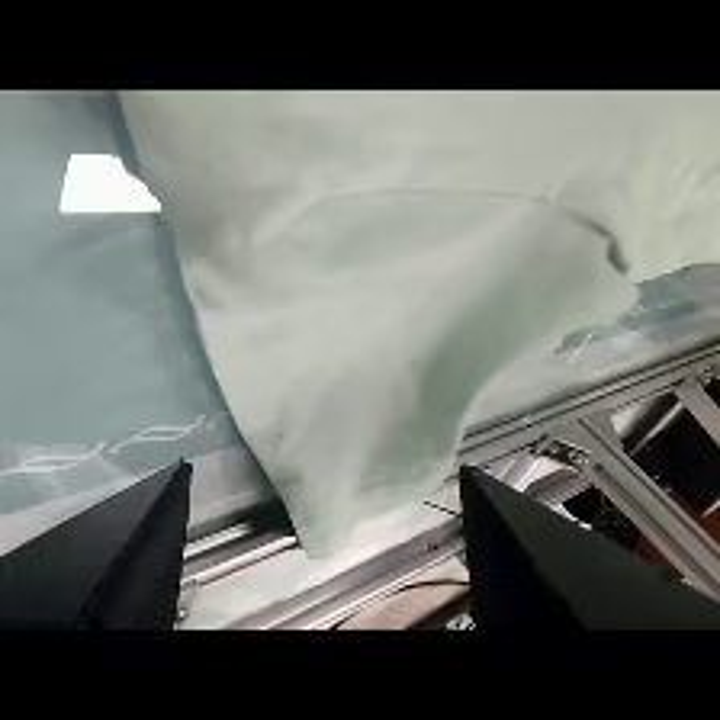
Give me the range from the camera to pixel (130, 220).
around 176 millimeters
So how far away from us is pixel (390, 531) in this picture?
around 463 millimeters
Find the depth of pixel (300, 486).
around 335 millimeters
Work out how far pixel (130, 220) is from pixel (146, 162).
around 15 millimeters
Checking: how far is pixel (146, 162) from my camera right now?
around 167 millimeters
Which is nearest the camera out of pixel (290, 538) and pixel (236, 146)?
pixel (236, 146)
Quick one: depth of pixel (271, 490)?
around 325 millimeters
